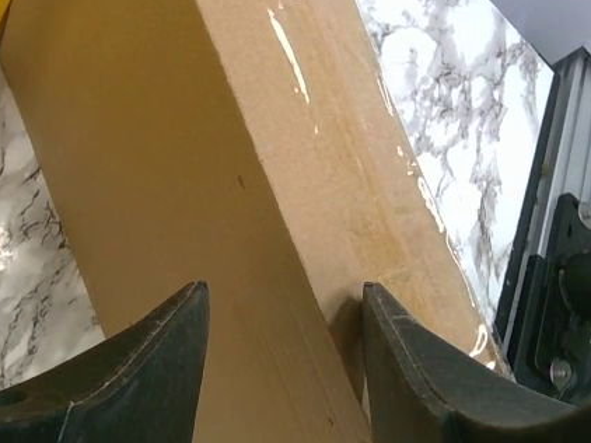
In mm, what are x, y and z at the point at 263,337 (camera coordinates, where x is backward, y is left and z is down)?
(-164, 9, 35)

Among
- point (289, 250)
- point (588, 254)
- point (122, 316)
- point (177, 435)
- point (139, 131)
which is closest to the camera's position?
point (177, 435)

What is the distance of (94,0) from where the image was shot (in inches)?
7.37

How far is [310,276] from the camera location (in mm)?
142

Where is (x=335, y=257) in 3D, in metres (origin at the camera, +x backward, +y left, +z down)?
(-0.148, -0.011, 0.010)

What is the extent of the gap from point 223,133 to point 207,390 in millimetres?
102

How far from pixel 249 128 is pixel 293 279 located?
0.041 m

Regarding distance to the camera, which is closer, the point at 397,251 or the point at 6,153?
the point at 397,251

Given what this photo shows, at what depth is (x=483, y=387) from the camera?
0.078 m

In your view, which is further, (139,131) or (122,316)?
(122,316)

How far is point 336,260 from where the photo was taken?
148 mm

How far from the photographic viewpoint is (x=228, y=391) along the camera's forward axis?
0.191 meters

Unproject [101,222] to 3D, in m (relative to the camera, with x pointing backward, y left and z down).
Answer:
(-0.244, 0.086, 0.000)

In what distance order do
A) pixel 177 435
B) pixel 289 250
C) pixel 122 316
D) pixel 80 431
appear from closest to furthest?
pixel 80 431, pixel 177 435, pixel 289 250, pixel 122 316

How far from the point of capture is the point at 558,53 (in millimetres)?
666

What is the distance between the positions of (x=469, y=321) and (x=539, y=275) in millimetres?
377

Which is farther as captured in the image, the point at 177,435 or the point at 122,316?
the point at 122,316

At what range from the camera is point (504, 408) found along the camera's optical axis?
0.067 meters

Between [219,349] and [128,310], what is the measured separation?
0.080 m

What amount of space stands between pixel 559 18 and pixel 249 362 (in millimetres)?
626

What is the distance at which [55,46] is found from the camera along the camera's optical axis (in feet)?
0.746

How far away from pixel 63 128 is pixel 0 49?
0.081 meters

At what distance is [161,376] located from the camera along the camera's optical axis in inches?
4.04
